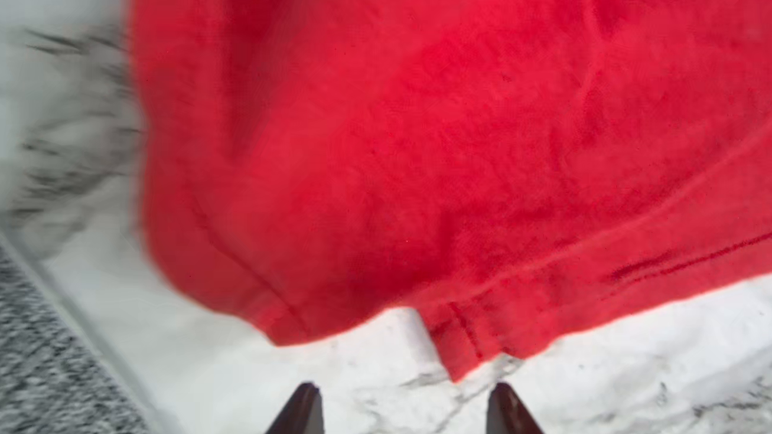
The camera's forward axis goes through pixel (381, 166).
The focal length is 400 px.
pos of the marble relative to cam, x forward, y right, z down, in cm
Answer: (15.5, 14.3, 8.3)
